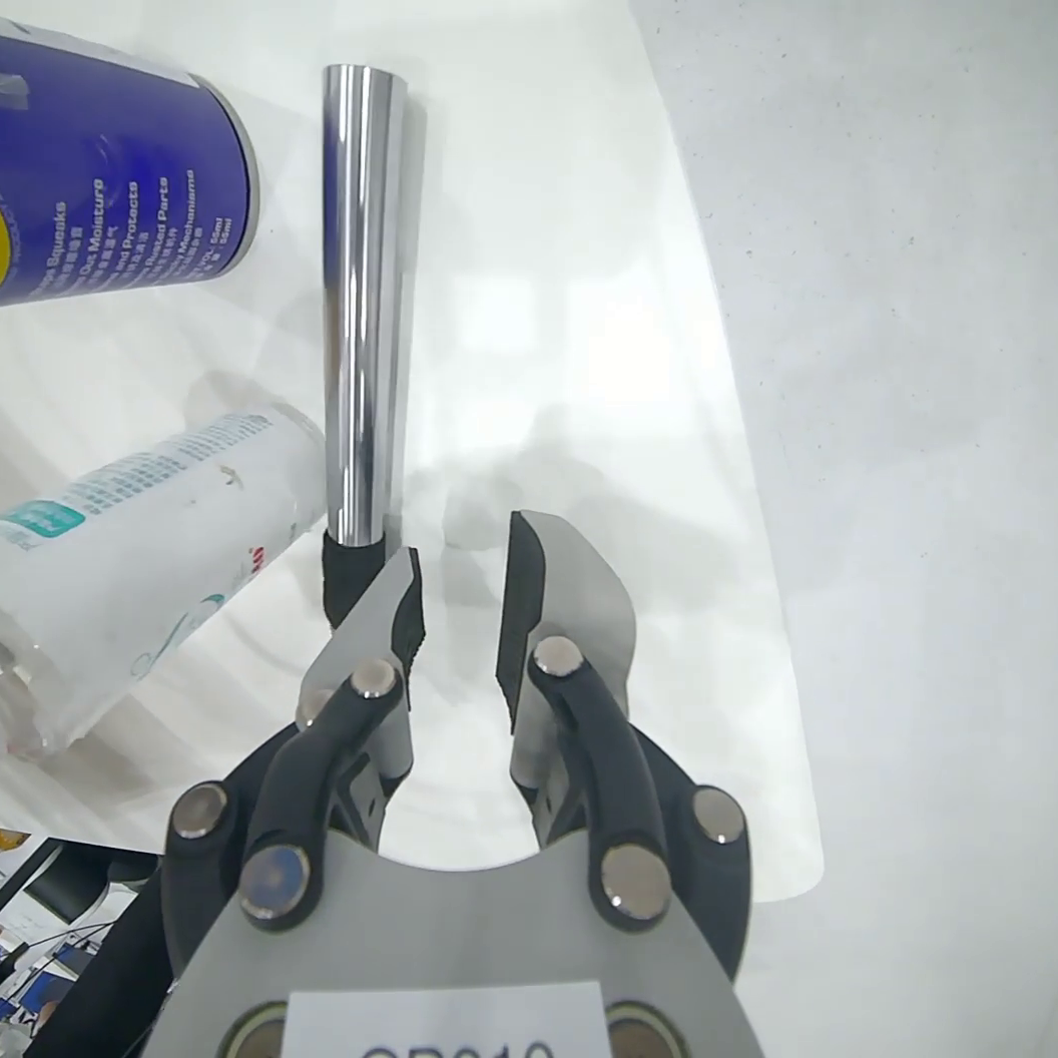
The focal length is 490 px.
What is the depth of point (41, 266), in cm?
7.7
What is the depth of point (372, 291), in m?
0.106
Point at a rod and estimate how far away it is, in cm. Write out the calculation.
Position in the image: (364, 301)
Opposite edges: (365, 66), (365, 546)
Apparent size = 546 − 66 = 480 px
Real size ≈ 10.8 cm
Distance = focal length × real size ÷ apparent size = 490 × 10.8 ÷ 480 = 11.0 cm
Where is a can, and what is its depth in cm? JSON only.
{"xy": [53, 170], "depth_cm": 6.9}
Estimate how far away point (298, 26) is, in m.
0.090
